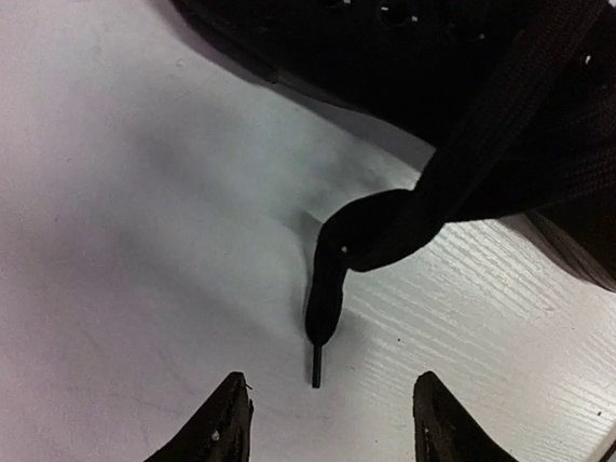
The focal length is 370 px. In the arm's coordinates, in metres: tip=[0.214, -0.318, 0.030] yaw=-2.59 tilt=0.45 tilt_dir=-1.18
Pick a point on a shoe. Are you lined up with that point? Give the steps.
Shoe: pixel (502, 58)
Where the gripper would land: (330, 345)
Gap right in the image ≈ 0.036 m
Gap up in the image ≈ 0.083 m
Image right, in the arm's axes = (cos(yaw), sin(yaw)) = (cos(-2.59), sin(-2.59)) = (-0.852, -0.524)
Image up, in the arm's axes = (-sin(yaw), cos(yaw)) = (0.524, -0.852)
Move = gap right × image right + gap up × image up = 0.036 × (-0.852, -0.524) + 0.083 × (0.524, -0.852) = (0.013, -0.090) m
Target = tip + move = (0.214, -0.318) + (0.013, -0.090) = (0.227, -0.408) m
Distance to move = √(0.013² + (-0.090)²) = 0.091 m
Lined up (within 0.02 m)? 0.091 ≥ 0.02, so no
